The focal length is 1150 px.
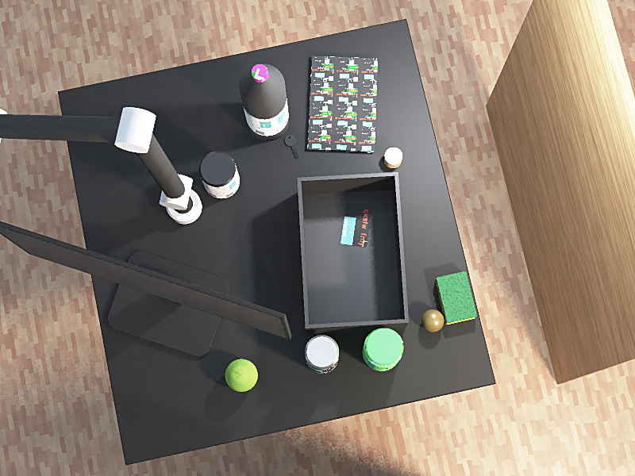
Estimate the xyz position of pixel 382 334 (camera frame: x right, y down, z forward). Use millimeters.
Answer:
(124, 186, 2206)

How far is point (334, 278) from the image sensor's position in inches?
92.42

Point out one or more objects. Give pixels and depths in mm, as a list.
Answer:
- jar (382, 349): 2201 mm
- monitor (152, 309): 2331 mm

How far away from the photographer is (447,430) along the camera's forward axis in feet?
10.262

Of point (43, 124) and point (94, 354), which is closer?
point (43, 124)

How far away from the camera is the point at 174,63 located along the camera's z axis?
3336 mm

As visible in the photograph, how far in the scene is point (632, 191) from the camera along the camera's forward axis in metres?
2.136

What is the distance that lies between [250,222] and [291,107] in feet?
0.860

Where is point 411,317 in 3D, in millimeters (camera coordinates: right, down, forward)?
(191, 162, 2334)

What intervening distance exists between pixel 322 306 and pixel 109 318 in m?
0.433

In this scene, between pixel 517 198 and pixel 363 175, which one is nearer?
pixel 363 175

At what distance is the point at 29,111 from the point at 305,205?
127.0 centimetres

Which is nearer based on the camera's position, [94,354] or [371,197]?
[371,197]

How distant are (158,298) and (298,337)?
297 millimetres

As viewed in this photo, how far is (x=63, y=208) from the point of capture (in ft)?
10.681

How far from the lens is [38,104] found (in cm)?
331.5

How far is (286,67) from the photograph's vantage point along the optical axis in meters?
2.438

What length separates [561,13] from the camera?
2.346 metres
